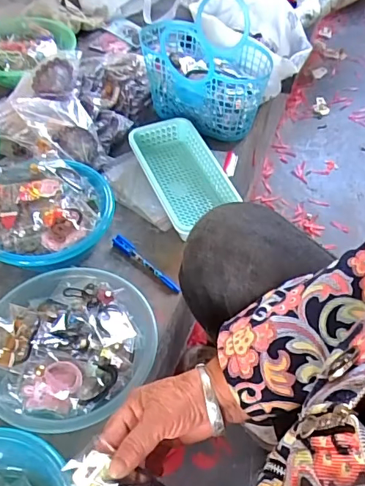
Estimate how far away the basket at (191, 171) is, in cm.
89.7
